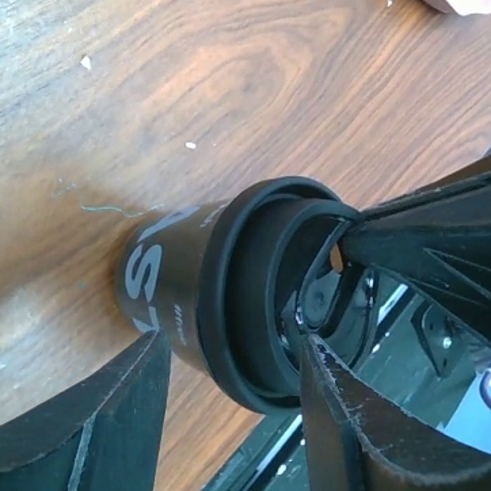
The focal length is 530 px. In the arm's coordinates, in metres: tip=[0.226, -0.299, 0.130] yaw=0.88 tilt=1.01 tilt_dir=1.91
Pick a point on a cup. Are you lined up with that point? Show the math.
Cup: pixel (179, 278)
Where the gripper would land if lowered vertically: (71, 302)
Error right in the picture ≈ 0.009 m
Error up in the picture ≈ 0.014 m
Picture right, in the arm's axes = (cos(yaw), sin(yaw)) = (cos(0.88), sin(0.88)) = (0.637, 0.771)
Picture up, in the arm's axes = (-sin(yaw), cos(yaw)) = (-0.771, 0.637)
Move = error right × picture right + error up × picture up = 0.009 × (0.637, 0.771) + 0.014 × (-0.771, 0.637) = (-0.005, 0.016) m
Target = tip + move = (0.226, -0.299) + (-0.005, 0.016) = (0.221, -0.283) m
Length of the move = √((-0.005)² + 0.016²) = 0.017 m
Lined up (within 0.02 m)? 0.017 < 0.02, so yes
